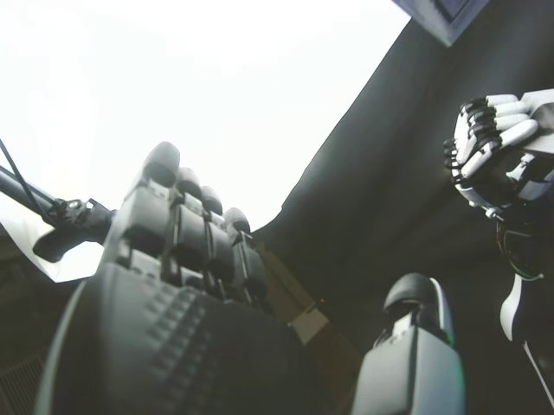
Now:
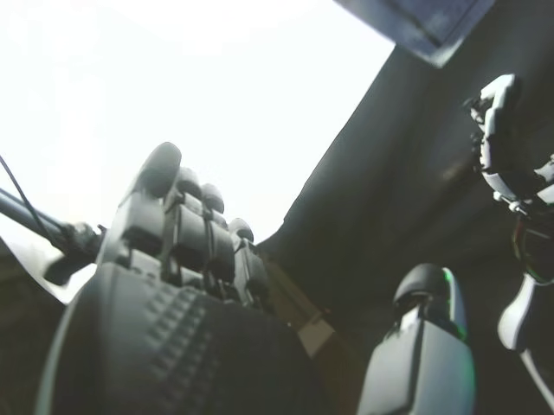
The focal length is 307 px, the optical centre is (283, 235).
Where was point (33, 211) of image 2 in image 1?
[25, 185]
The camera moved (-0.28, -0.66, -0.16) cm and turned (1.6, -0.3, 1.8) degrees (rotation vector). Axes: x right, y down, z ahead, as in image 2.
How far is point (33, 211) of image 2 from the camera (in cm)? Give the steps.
In image 1: (25, 185)
Lens distortion: too large to triangulate
Estimated depth ≈ 20.4 cm
